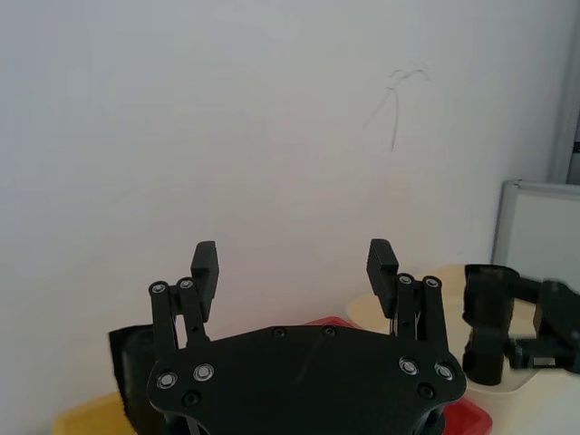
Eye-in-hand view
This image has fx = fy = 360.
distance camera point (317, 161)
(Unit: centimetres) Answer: 56.5 centimetres
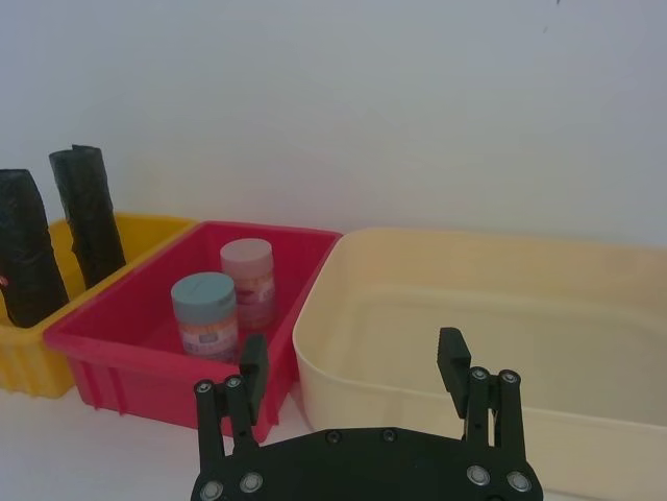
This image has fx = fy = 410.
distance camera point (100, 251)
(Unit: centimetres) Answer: 42.7 centimetres
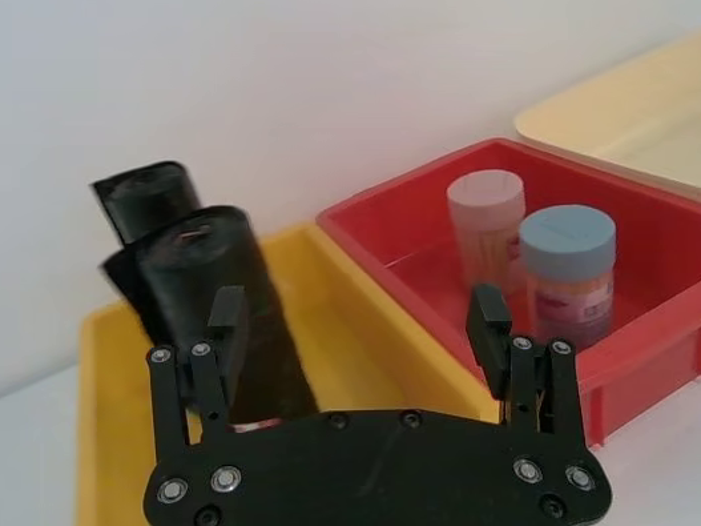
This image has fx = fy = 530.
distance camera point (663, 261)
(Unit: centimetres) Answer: 36.5 centimetres
